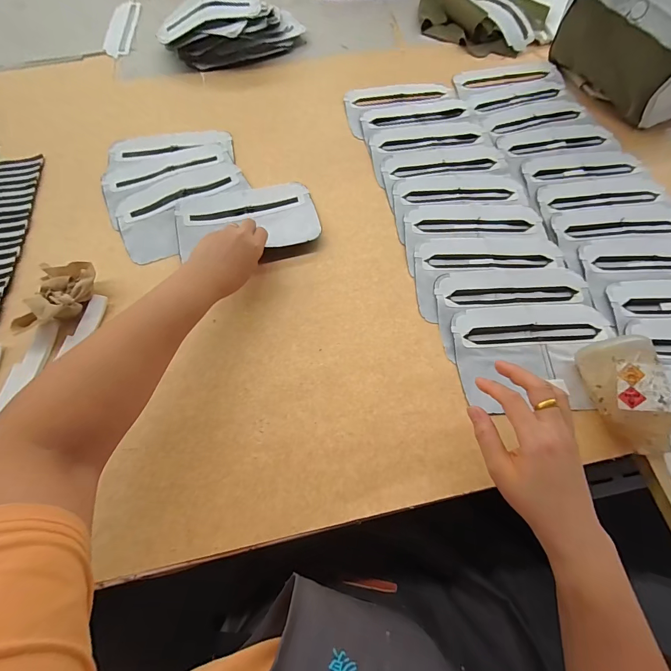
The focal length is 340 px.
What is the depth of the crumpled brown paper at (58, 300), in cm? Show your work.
Edge pixels: (11, 329), (92, 265)
Actual size ≈ 12.6 cm
Size in the image = √((92 − 11)² + (329 − 265)²) = 103 px
Depth = focal length × actual size / size in the image = 340 × 12.6 / 103 = 41.6 cm
